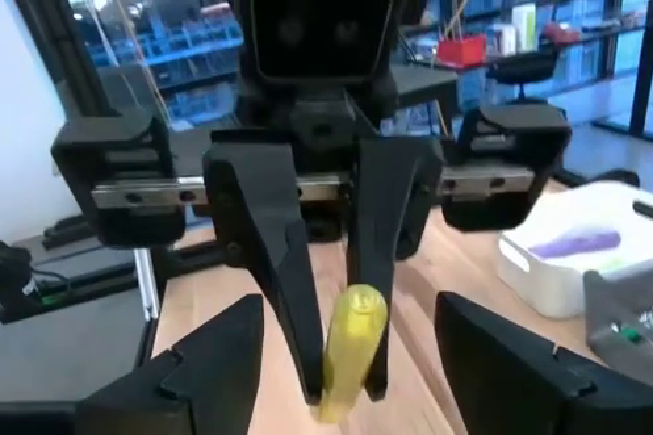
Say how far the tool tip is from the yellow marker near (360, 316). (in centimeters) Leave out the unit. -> 2.3
